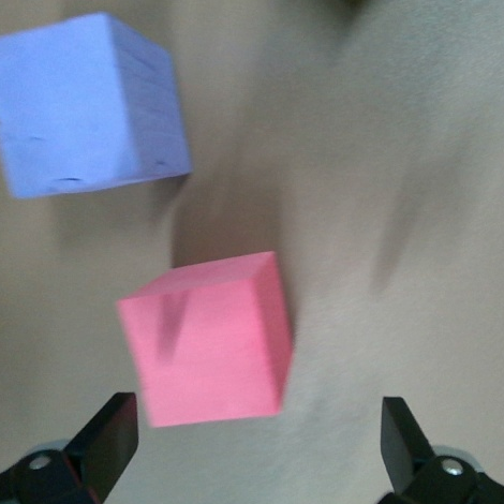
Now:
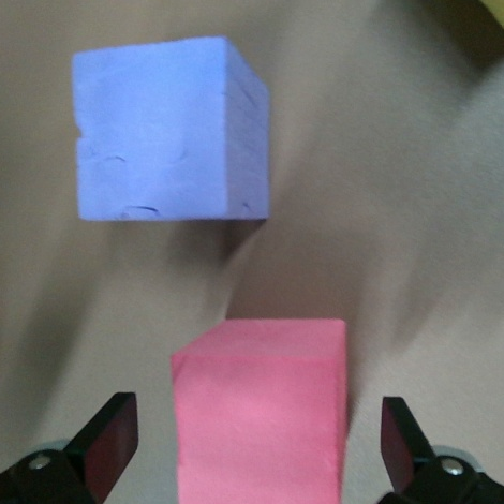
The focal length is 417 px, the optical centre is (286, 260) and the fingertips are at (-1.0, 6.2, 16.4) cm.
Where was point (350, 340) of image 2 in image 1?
[282, 268]
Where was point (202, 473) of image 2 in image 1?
[164, 392]
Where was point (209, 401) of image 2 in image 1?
[159, 334]
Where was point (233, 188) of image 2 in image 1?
[143, 149]
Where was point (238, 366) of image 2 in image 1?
[179, 301]
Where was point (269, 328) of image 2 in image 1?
[206, 268]
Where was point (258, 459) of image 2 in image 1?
[207, 372]
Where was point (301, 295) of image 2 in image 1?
[234, 235]
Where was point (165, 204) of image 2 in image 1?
[86, 173]
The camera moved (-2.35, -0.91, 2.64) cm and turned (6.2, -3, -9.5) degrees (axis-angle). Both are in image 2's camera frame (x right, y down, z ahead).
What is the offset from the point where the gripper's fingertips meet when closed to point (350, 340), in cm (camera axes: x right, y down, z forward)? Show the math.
Same point in image 1: (282, 268)
Lens distortion: small
Without the rotation = (282, 268) rotated by (-6.2, 3, 9.5) degrees = (299, 314)
Shift in x = 299 - 350 = -51 px
Pixels from centre = 299 - 286 = 13 px
Depth = (focal length · move right - pixels from centre · move ahead) / shift = (417 · (-2.35) - 13 · 2.64) / (-51) = (-979.95 - 34.32) / (-51) = -1014.27 / (-51) = 19.9 cm
Right of the camera = (x - centre x) · depth / focal length = (350 - 286) · 19.9 / 417 = 3.1 cm
Down from the camera = (y - centre y) · depth / focal length = (340 - 260) · 19.9 / 417 = 3.8 cm
Offset = (right, down, depth) - fingertips = (3.1, 3.8, 19.9) - (-1.0, 6.2, 16.4) = (4.1, -2.4, 3.5) cm
Would the fingertips close on that exact spot? no
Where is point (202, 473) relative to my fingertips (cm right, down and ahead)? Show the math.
Same point in image 1: (164, 392)
Lens distortion: small
Without the rotation = (164, 392) rotated by (-6.2, 3, 9.5) degrees = (159, 420)
Shift in y = 420 - 473 = -53 px
Pixels from centre = 420 - 260 = 160 px
Depth = (focal length · move down - pixels from centre · move ahead) / shift = (417 · (-0.91) - 160 · 2.64) / (-53) = (-379.47 - 422.4) / (-53) = -801.87 / (-53) = 15.1 cm
Right of the camera = (x - centre x) · depth / focal length = (202 - 286) · 15.1 / 417 = -3.0 cm
Down from the camera = (y - centre y) · depth / focal length = (473 - 260) · 15.1 / 417 = 7.7 cm
Offset = (right, down, depth) - fingertips = (-3.0, 7.7, 15.1) - (-1.0, 6.2, 16.4) = (-2.0, 1.5, -1.3) cm
Would the fingertips close on that exact spot? maybe
